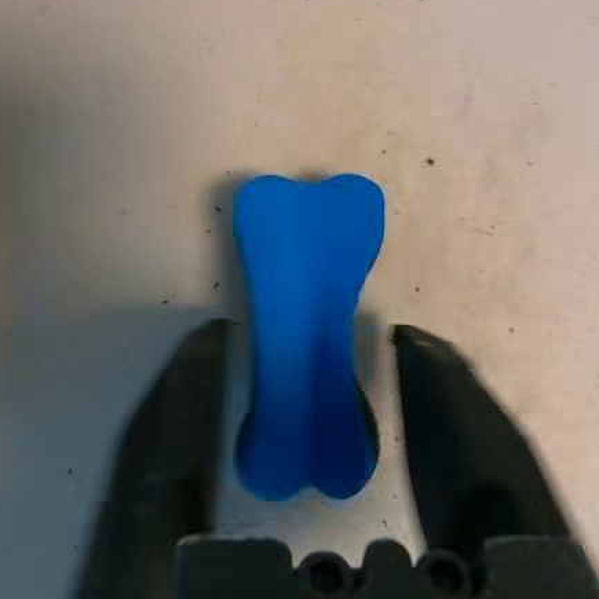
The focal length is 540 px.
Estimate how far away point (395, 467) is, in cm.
13.4
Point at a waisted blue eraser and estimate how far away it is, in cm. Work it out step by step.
Position in the image: (307, 234)
Edge pixels: (309, 181), (309, 488)
Size in the image = 488 - 181 = 307 px
Real size ≈ 7.0 cm
Depth = focal length * real size / size in the image = 540 * 7.0 / 307 = 12.3 cm
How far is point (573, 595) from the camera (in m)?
0.059
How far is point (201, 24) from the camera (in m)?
0.138
